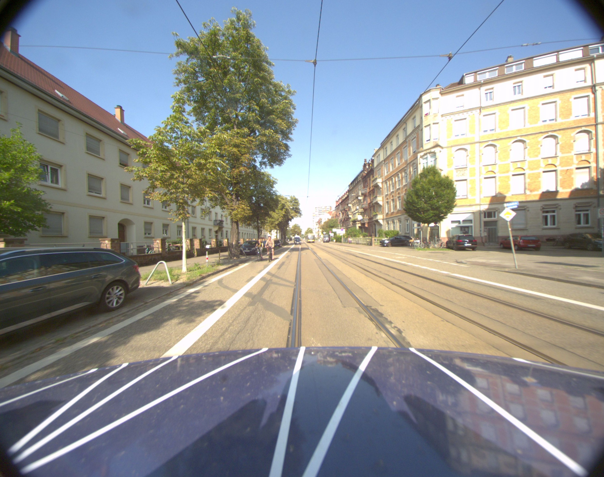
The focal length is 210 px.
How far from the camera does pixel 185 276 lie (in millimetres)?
9136

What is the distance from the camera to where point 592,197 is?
22.1 meters

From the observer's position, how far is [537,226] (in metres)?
23.9

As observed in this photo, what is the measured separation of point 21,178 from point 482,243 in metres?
37.0

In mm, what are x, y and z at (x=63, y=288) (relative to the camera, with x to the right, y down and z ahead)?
(-4358, 863, 3849)

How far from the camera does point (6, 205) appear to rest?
7.72 metres

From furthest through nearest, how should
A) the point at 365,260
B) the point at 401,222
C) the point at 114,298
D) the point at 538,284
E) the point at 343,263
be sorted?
the point at 401,222
the point at 365,260
the point at 343,263
the point at 538,284
the point at 114,298

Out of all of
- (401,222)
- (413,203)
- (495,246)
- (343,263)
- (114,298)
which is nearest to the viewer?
(114,298)

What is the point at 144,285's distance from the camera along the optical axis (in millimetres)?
7396

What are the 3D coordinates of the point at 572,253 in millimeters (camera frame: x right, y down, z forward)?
(22540, 1043, 17772)

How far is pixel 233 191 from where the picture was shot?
14996mm

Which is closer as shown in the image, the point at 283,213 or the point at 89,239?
the point at 89,239

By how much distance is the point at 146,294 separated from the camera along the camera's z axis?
6780 millimetres

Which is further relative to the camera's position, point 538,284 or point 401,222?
point 401,222

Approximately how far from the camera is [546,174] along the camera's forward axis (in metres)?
23.7

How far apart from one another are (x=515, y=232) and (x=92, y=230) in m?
41.0

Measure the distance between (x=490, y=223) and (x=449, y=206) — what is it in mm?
8571

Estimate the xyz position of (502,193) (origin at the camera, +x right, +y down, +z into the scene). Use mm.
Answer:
(23401, -5599, 24925)

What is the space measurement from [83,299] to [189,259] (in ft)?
44.9

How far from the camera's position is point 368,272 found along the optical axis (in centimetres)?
970

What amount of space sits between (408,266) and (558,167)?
2686 centimetres

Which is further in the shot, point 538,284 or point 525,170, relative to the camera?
point 525,170

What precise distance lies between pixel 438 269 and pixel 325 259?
7311 millimetres
